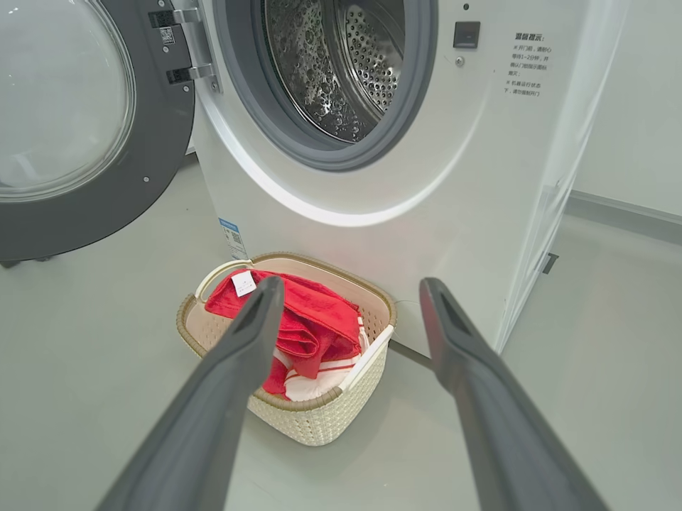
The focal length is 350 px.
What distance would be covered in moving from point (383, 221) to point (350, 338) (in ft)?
0.52

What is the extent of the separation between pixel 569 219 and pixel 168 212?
1204mm

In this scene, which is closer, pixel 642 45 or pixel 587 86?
pixel 587 86

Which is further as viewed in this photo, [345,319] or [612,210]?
[612,210]

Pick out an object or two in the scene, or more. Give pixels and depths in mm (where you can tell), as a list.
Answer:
- drum (339, 64)
- basket (309, 419): 400 mm
- washing machine door (154, 177): 532 mm

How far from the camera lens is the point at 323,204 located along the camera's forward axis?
1.773ft

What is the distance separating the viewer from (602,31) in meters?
0.36

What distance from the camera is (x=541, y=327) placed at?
0.64 m

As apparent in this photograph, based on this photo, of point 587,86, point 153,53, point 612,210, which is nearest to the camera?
point 587,86

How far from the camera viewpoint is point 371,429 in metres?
0.49

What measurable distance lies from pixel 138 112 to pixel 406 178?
38.1 centimetres

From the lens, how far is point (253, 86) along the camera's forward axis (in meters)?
0.53

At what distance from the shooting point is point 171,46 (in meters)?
0.50

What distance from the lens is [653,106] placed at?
2.326ft

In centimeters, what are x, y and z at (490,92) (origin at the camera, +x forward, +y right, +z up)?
(32.6, 13.4, 14.7)

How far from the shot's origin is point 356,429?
1.620 feet

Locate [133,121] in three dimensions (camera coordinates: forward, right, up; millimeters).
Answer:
(489, -289, 186)

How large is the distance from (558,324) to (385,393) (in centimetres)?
35.9
